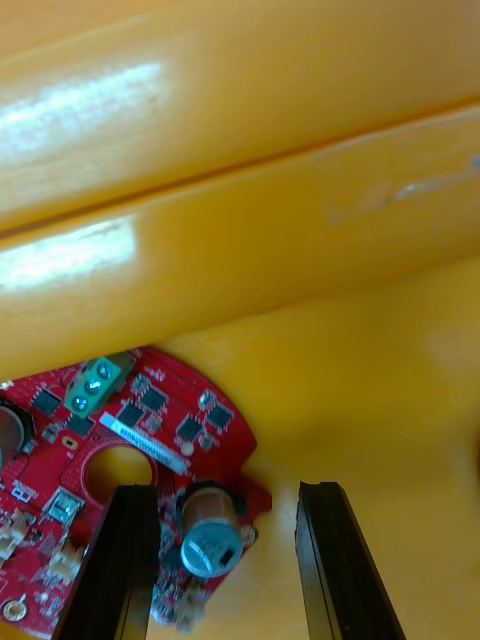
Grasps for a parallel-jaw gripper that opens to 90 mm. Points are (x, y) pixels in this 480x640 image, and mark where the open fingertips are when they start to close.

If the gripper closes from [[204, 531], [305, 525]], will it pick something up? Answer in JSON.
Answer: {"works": false, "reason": "finger_hits_object"}

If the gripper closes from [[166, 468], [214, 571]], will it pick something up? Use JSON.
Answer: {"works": true}

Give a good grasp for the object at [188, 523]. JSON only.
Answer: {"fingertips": [[138, 529], [270, 501]]}

